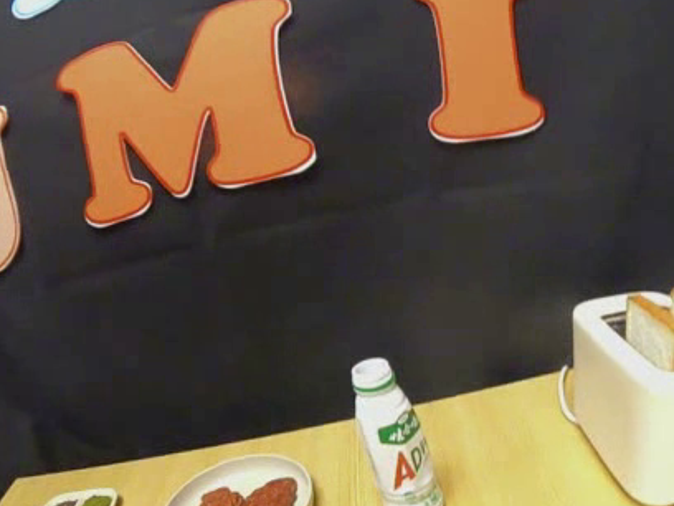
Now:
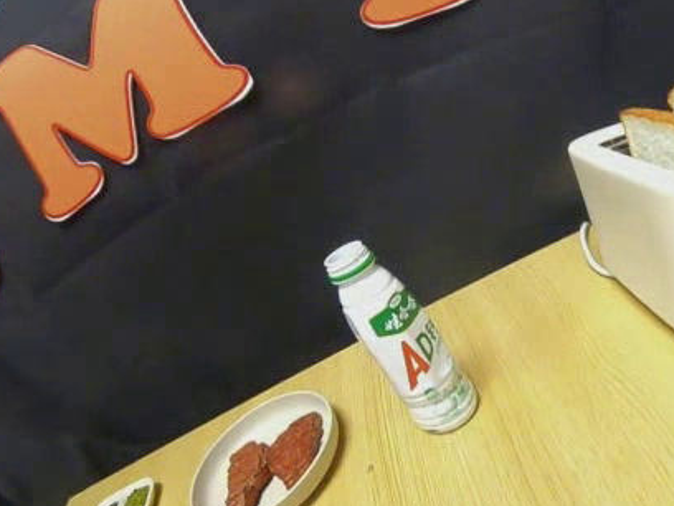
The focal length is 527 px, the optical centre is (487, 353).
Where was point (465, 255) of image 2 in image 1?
[454, 368]
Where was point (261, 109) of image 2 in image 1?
[314, 187]
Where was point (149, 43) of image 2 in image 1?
[235, 87]
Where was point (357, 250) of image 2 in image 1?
[382, 368]
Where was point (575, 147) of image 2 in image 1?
[580, 313]
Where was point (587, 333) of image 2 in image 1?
[546, 466]
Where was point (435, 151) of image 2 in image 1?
[456, 267]
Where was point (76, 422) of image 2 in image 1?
[46, 413]
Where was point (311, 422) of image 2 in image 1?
[287, 486]
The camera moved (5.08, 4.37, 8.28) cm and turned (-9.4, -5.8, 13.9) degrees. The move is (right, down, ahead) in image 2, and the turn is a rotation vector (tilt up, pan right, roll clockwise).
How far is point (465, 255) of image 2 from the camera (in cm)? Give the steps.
Same point in image 1: (454, 368)
Lens distortion: too large to triangulate
Estimated depth ≈ 74.5 cm
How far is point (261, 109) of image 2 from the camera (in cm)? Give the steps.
Same point in image 1: (314, 187)
Lens distortion: too large to triangulate
Estimated depth ≈ 56.4 cm
